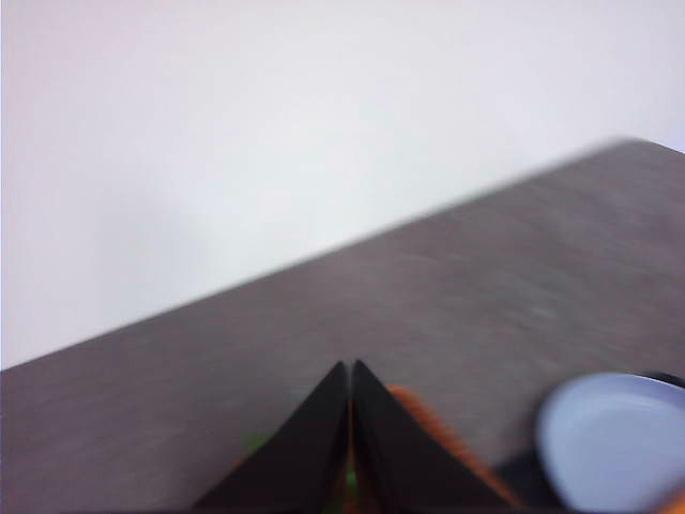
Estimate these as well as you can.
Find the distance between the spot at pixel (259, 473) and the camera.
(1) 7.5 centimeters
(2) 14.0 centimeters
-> (1)
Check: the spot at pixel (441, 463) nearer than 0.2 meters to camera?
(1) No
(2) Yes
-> (2)
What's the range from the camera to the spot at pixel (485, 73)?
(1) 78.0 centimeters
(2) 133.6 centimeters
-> (1)
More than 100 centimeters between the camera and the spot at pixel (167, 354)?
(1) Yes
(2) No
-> (2)
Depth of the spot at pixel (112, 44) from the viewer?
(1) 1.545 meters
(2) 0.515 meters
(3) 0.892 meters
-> (2)
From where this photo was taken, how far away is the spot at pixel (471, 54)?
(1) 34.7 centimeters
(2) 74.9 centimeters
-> (2)
